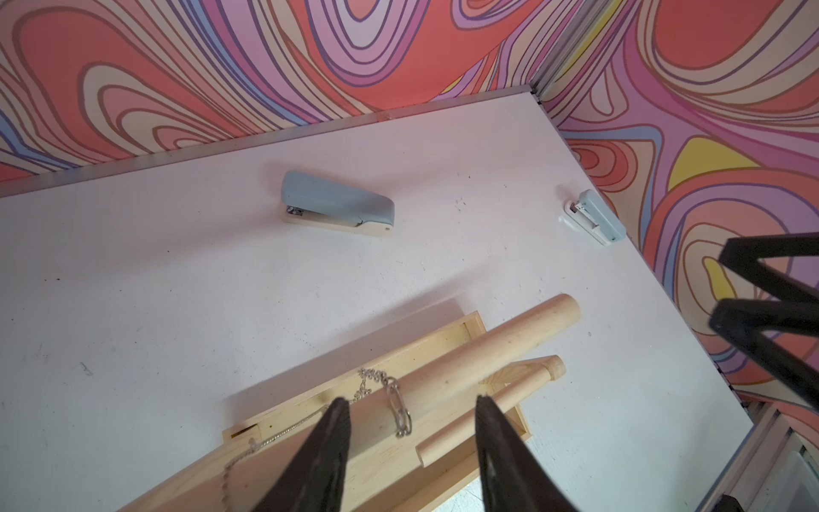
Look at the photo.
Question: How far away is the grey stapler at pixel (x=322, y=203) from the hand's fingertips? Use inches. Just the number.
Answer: 12.0

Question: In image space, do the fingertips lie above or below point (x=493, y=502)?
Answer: above

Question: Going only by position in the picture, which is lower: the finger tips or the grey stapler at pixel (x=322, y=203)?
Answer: the finger tips

